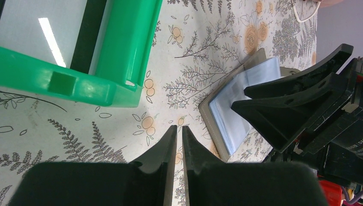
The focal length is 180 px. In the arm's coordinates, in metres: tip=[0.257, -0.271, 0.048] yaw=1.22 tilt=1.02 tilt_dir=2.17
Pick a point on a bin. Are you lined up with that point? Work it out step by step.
Bin: pixel (124, 43)
Going straight down, the gripper lands at: (151, 120)
Gap right in the image ≈ -0.045 m
Gap up in the image ≈ 0.060 m
Image right, in the arm's axes = (cos(yaw), sin(yaw)) = (cos(1.22), sin(1.22)) = (0.344, 0.939)
Image up, in the arm's axes = (-sin(yaw), cos(yaw)) = (-0.939, 0.344)
Move = gap right * image right + gap up * image up = -0.045 * (0.344, 0.939) + 0.060 * (-0.939, 0.344) = (-0.072, -0.022) m
Target = tip + move = (0.257, -0.271) + (-0.072, -0.022) = (0.185, -0.293) m
Distance to move = sqrt((-0.072)^2 + (-0.022)^2) = 0.075 m
Lined up (within 0.02 m)? 0.075 >= 0.02, so no
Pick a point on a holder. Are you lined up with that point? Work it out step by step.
Holder: pixel (226, 116)
Going straight down, the gripper lands at: (151, 120)
Gap right in the image ≈ 0.120 m
Gap up in the image ≈ -0.008 m, ignoring height (the point only appears above the landing spot because of the viewpoint)
Image right, in the arm's axes = (cos(yaw), sin(yaw)) = (cos(1.22), sin(1.22)) = (0.344, 0.939)
Image up, in the arm's axes = (-sin(yaw), cos(yaw)) = (-0.939, 0.344)
Move = gap right * image right + gap up * image up = 0.120 * (0.344, 0.939) + (-0.008) * (-0.939, 0.344) = (0.049, 0.110) m
Target = tip + move = (0.257, -0.271) + (0.049, 0.110) = (0.306, -0.161) m
Distance to move = sqrt(0.049^2 + 0.110^2) = 0.120 m
Lined up (within 0.02 m)? 0.120 >= 0.02, so no
